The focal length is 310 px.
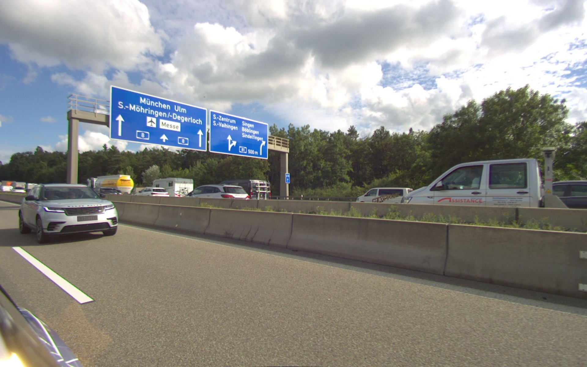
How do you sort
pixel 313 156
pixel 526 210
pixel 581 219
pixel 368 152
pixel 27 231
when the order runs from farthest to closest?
pixel 368 152 > pixel 313 156 > pixel 27 231 > pixel 526 210 > pixel 581 219

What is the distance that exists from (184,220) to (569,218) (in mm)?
10100

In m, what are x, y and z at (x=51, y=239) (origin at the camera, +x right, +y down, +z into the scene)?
(-7.04, 1.66, 9.05)

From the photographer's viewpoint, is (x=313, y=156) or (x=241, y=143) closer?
(x=241, y=143)

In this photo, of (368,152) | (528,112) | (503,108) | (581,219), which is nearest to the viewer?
(581,219)

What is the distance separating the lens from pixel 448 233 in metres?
5.16

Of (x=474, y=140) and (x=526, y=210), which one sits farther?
(x=474, y=140)

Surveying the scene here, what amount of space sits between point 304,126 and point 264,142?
13064 millimetres

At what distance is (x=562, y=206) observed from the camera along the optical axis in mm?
6125

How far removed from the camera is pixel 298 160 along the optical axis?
49766 millimetres

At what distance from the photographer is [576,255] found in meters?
4.12

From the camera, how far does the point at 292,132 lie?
4816cm

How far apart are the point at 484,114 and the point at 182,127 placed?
1186 inches

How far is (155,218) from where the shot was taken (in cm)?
1208

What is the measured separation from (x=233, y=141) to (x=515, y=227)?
1233 inches

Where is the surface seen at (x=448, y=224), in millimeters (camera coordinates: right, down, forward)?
(2724, 686, 5188)

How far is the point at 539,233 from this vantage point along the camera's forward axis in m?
4.42

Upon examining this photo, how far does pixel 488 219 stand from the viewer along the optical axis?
583cm

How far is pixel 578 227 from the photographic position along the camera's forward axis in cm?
498

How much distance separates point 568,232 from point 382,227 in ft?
8.83

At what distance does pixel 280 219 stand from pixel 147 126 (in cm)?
2340

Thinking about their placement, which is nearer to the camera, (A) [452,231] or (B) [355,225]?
(A) [452,231]

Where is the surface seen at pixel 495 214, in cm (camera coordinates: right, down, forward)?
(393, 60, 579)
